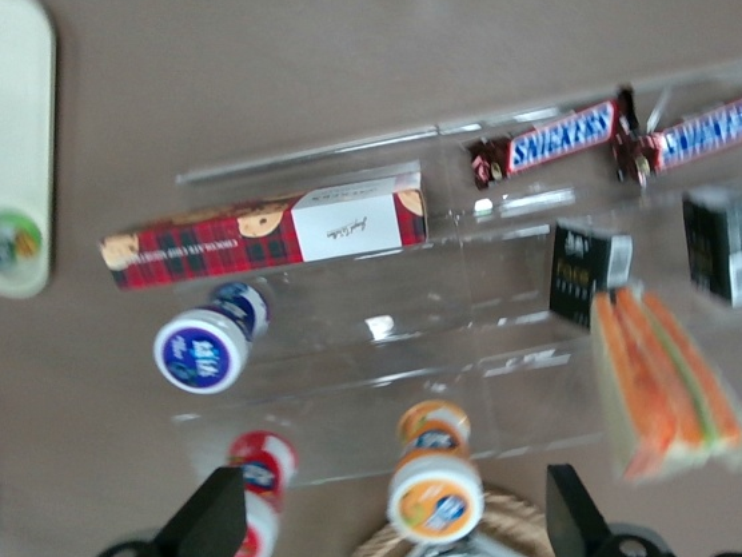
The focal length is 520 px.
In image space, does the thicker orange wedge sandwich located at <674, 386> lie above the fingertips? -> Yes.
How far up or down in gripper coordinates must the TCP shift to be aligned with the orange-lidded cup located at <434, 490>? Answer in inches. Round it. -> Shift 3 inches down.
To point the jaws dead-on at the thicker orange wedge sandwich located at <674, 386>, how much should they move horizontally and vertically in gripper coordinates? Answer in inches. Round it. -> Go 6 inches right and 1 inch down.
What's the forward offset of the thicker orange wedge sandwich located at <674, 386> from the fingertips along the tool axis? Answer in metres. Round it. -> Close to 0.16 metres.
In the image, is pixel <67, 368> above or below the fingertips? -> Pixel <67, 368> appears above the fingertips in the image.
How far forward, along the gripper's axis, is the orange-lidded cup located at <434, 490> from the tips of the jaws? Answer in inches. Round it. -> 5 inches forward.
